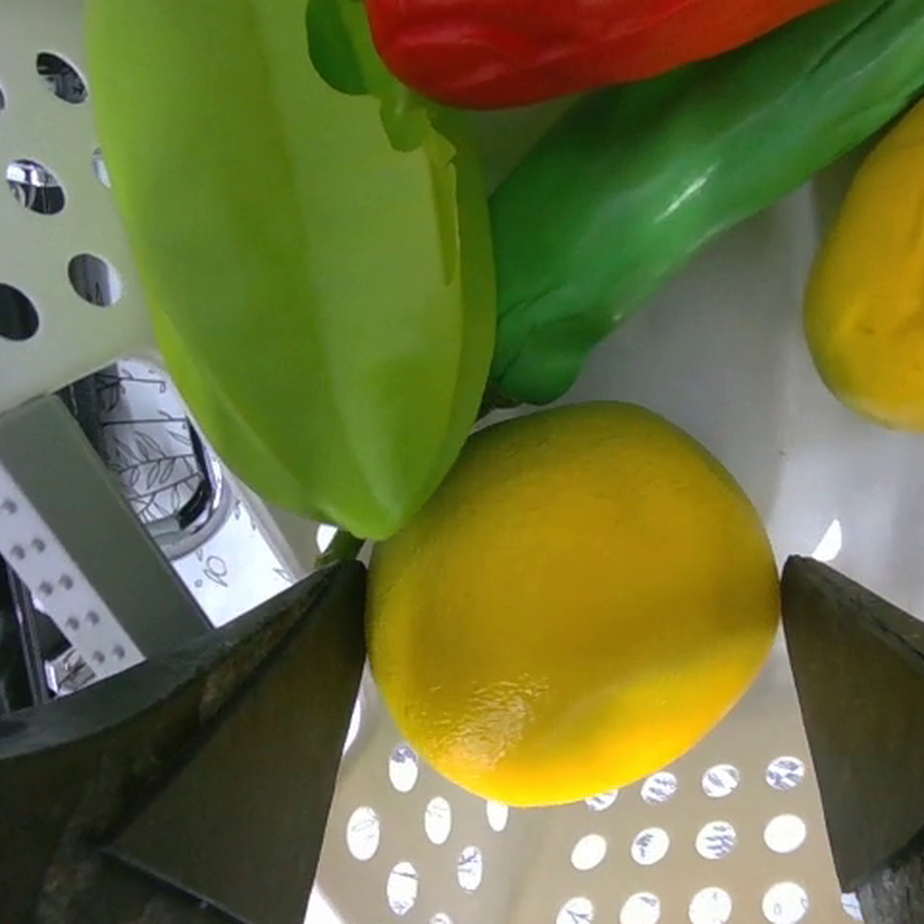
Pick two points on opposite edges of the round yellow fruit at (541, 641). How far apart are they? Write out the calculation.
Real size ≈ 6.8 cm
Endpoints: (433, 765), (707, 452)
Size in pixels = √((707 − 433)² + (765 − 452)²) = 416 px
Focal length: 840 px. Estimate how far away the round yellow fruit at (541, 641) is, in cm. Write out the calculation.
Depth = focal length × real size ÷ size in pixels = 840 × 6.8 ÷ 416 = 13.7 cm
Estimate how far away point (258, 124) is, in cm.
10.6
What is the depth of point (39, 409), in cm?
11.4
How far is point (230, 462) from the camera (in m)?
0.119
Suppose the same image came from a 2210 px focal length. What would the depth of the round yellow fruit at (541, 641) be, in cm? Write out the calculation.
Depth = focal length × real size ÷ size in pixels = 2210 × 6.8 ÷ 416 = 36.1 cm
